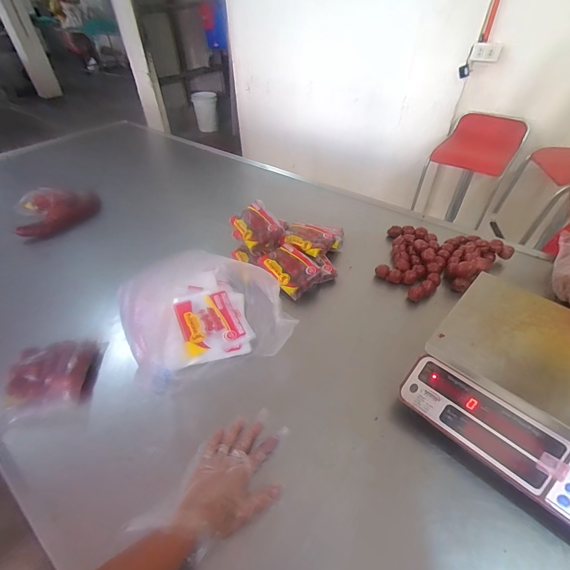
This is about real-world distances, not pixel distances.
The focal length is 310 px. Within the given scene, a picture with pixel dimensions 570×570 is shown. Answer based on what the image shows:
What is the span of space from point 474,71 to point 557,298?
1.53 meters

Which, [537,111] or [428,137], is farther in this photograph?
[428,137]

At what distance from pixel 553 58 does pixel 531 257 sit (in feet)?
4.16

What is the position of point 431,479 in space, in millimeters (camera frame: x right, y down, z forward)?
(217, 288, 460)

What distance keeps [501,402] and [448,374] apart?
0.245ft

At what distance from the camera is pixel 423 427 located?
0.51 m

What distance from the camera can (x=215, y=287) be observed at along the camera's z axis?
0.71 metres

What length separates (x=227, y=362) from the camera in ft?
1.93

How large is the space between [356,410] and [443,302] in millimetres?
366

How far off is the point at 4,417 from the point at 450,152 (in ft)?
6.32

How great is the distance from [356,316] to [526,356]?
0.33m

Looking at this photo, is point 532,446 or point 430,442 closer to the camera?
point 532,446

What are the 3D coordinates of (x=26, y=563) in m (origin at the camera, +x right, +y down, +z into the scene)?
(-0.864, 0.931, 1.034)

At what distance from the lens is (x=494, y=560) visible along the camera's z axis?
15.71 inches

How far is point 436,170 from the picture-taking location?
2.03 meters

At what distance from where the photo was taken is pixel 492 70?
5.201ft

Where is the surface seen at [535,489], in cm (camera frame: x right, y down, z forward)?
(33.4, 27.3, 41.3)

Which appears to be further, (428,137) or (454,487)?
(428,137)

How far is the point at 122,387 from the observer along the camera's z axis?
54.2cm

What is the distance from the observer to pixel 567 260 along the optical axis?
70.3 cm

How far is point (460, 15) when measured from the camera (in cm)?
158.6

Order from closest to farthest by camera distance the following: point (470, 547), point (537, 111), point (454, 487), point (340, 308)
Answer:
point (470, 547) < point (454, 487) < point (340, 308) < point (537, 111)

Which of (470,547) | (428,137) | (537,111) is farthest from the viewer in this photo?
(428,137)
